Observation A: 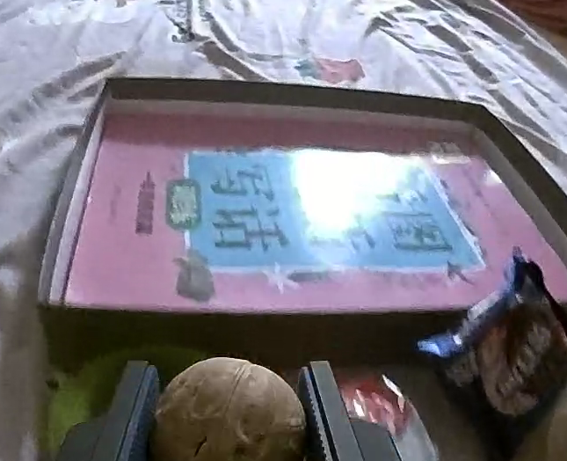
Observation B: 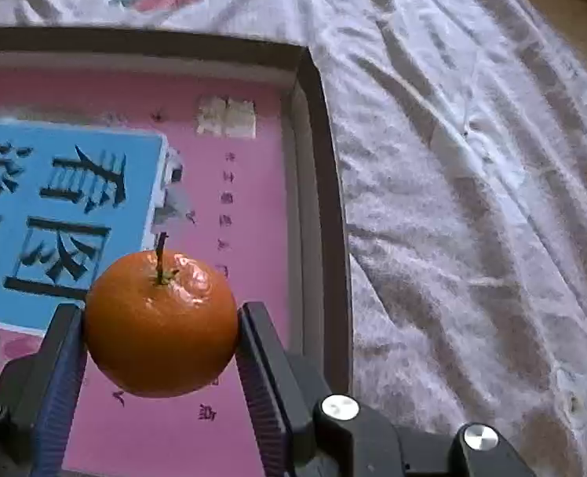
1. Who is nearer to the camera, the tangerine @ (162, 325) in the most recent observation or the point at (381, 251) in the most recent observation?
the tangerine @ (162, 325) in the most recent observation
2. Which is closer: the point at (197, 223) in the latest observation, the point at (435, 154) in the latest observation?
the point at (197, 223) in the latest observation
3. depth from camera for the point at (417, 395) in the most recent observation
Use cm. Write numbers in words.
seventeen centimetres
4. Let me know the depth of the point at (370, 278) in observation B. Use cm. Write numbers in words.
twenty centimetres
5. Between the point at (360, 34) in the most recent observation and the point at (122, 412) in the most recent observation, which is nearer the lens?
the point at (122, 412) in the most recent observation
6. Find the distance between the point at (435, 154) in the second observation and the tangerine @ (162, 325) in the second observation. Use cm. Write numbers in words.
twenty centimetres
